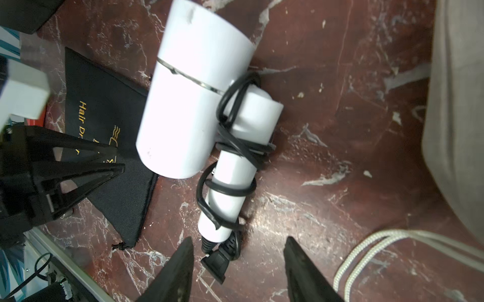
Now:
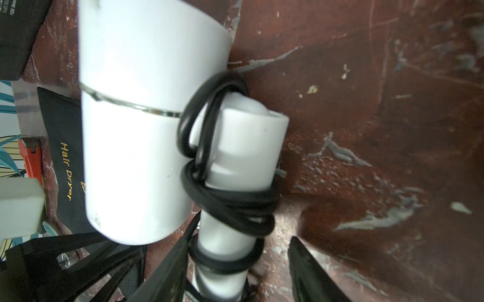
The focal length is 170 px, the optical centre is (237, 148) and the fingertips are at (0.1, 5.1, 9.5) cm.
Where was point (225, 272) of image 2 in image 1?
[232, 195]
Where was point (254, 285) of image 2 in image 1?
[242, 224]
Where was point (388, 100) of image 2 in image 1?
[341, 109]
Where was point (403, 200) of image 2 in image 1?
[341, 168]
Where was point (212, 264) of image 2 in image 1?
[224, 189]
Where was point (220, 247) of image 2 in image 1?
[230, 179]
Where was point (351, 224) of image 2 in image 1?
[310, 182]
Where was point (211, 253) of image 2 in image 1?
[223, 183]
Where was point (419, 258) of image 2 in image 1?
[344, 203]
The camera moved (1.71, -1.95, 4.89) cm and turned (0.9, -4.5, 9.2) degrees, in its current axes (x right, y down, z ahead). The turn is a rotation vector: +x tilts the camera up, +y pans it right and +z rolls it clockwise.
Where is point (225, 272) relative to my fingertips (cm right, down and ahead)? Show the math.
Same point in image 1: (232, 195)
Lens distortion: small
Corrected for the turn = (232, 195) rotated by (-0.9, 4.5, -9.2) degrees = (253, 197)
Disparity in y = 197 − 272 = -75 px
Pixels from centre = 197 − 148 = 49 px
Depth = (focal length × move down − pixels from centre × move ahead) ÷ disparity = (170 × (-1.95) − 49 × 4.89) ÷ (-75) = (-331.5 − 239.61) ÷ (-75) = -571.11 ÷ (-75) = 7.6 cm
Right of the camera ≈ -0.5 cm
Down from the camera ≈ 5.2 cm
Offset = (right, down, depth) − fingertips = (-0.5, 5.2, 7.6) − (0.1, 5.1, 9.5) = (-0.6, 0.1, -1.9) cm
Would the fingertips close on that exact spot? yes
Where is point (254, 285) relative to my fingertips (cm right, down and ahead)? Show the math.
Same point in image 1: (242, 224)
Lens distortion: small
Corrected for the turn = (242, 224) rotated by (-0.9, 4.5, -9.2) degrees = (268, 225)
Disparity in y = 225 − 285 = -60 px
Pixels from centre = 225 − 148 = 77 px
Depth = (focal length × move down − pixels from centre × move ahead) ÷ disparity = (170 × (-1.95) − 77 × 4.89) ÷ (-60) = (-331.5 − 376.53) ÷ (-60) = -708.03 ÷ (-60) = 11.8 cm
Right of the camera ≈ 1.2 cm
Down from the camera ≈ 8.9 cm
Offset = (right, down, depth) − fingertips = (1.2, 8.9, 11.8) − (0.1, 5.1, 9.5) = (1.1, 3.8, 2.3) cm
Would the fingertips close on that exact spot? no
